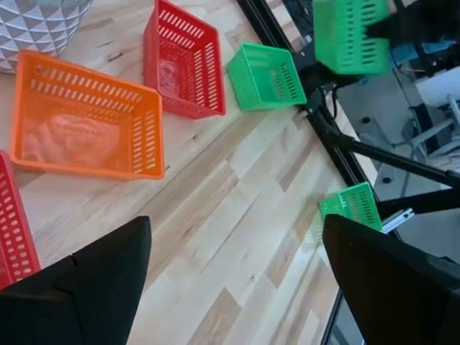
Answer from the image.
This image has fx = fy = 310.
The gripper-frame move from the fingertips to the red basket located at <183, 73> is 5 cm to the left, 4 cm up and 44 cm forward.
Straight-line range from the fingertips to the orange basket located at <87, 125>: 32 cm.
